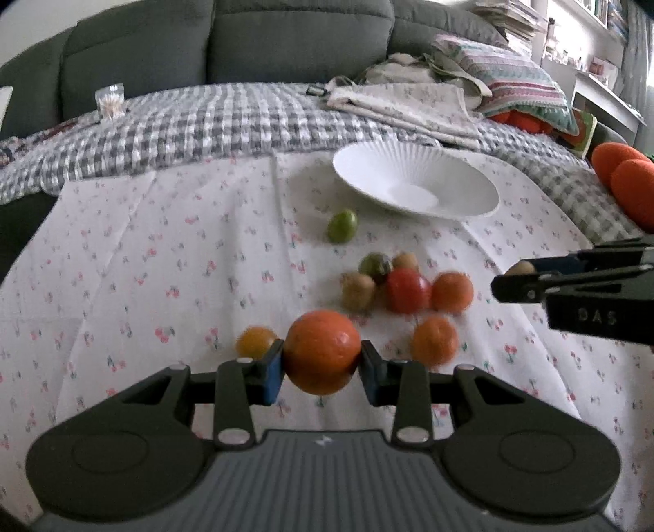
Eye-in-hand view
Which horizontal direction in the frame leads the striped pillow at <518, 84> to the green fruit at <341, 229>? left
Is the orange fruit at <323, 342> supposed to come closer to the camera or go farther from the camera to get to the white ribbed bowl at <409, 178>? farther
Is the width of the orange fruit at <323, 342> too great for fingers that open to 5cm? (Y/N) N
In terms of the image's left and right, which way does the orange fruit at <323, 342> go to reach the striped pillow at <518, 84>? right
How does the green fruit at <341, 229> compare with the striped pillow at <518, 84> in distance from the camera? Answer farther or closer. closer
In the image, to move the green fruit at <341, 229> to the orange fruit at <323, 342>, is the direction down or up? down
